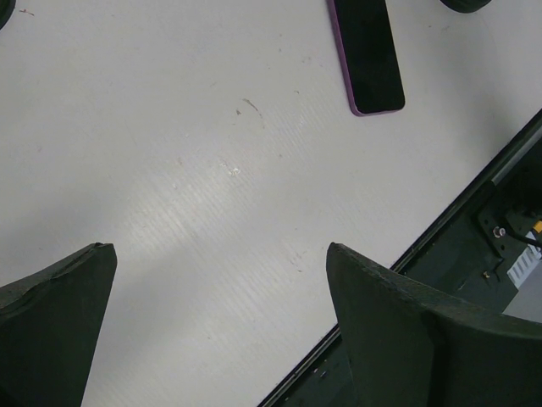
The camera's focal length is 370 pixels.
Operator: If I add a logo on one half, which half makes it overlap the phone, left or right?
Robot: right
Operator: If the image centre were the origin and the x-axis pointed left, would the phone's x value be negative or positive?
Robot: negative
